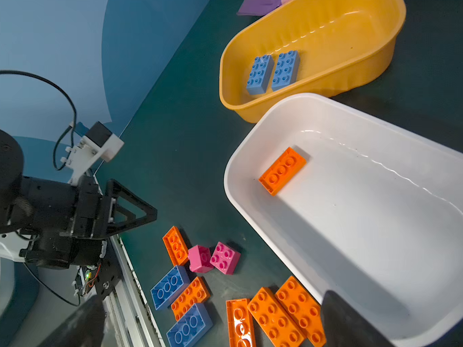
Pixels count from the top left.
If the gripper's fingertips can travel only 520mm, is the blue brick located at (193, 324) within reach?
yep
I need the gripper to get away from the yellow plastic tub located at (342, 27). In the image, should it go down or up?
down
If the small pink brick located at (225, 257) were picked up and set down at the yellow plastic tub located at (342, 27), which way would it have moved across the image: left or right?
right
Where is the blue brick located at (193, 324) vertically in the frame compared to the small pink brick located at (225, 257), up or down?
down
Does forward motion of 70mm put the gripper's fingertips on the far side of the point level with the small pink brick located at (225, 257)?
nope
